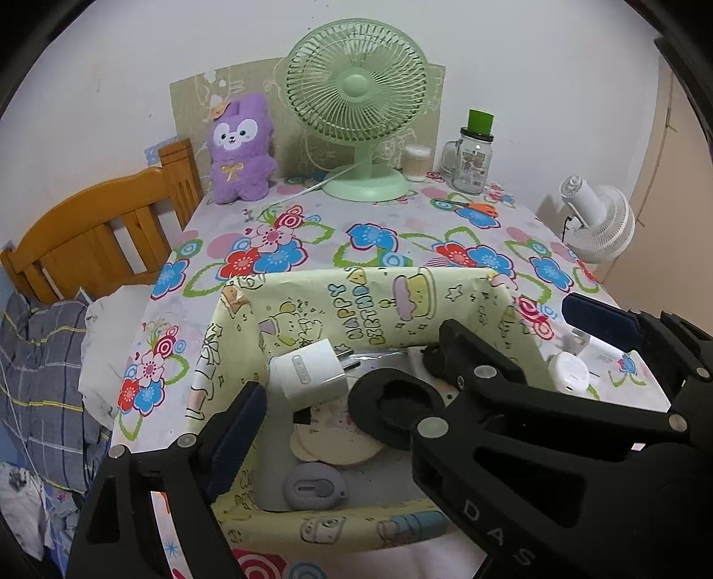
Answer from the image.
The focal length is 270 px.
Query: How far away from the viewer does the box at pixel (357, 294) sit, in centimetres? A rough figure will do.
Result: approx. 19 centimeters
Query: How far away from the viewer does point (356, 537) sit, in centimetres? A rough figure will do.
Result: approx. 8 centimeters
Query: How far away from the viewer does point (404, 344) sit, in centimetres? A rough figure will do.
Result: approx. 22 centimeters
